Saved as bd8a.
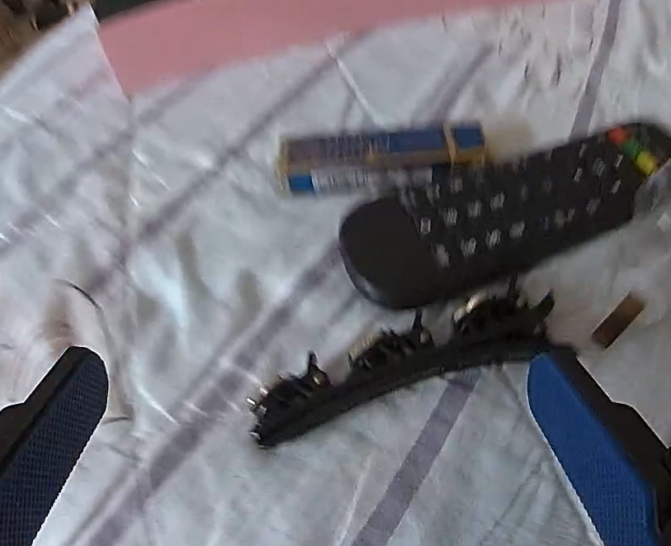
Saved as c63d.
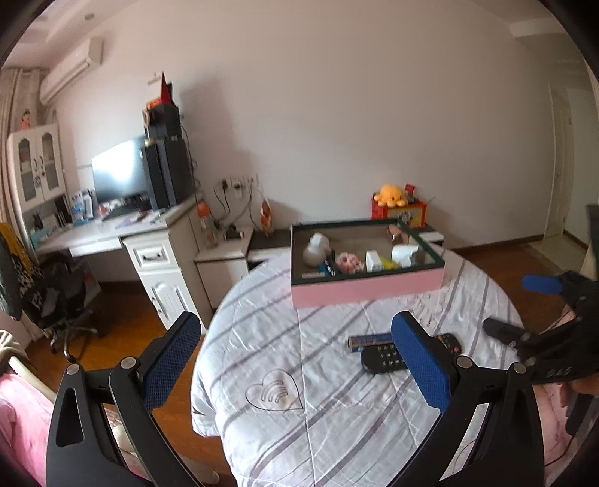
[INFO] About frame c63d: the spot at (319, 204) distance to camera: 1458 mm
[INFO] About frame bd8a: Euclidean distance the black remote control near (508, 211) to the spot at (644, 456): 100 mm
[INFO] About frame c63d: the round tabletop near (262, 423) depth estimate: 196 mm
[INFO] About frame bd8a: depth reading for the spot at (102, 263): 177 mm
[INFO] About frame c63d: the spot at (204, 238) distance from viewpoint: 1257 mm
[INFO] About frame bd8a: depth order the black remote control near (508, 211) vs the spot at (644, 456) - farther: The black remote control near (508, 211)
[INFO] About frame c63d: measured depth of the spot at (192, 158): 1291 mm
